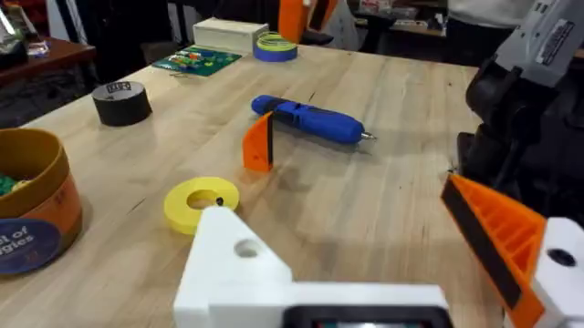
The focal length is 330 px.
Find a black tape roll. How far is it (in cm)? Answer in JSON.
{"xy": [120, 98], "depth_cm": 57.6}
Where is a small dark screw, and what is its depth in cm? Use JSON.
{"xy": [562, 258], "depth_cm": 14.4}
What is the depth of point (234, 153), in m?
0.52
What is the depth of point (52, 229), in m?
0.33
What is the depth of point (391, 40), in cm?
184.7
